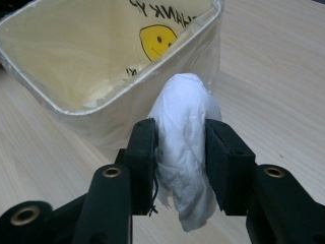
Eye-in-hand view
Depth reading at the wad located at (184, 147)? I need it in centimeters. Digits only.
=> 9.6
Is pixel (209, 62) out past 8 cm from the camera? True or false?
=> true
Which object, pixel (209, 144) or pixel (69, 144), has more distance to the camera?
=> pixel (69, 144)
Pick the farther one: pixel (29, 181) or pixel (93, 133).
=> pixel (29, 181)
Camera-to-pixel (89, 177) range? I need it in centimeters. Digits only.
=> 26.4
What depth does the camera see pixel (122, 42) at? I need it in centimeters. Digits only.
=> 30.2
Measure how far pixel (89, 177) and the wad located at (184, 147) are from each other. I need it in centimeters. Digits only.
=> 20.2
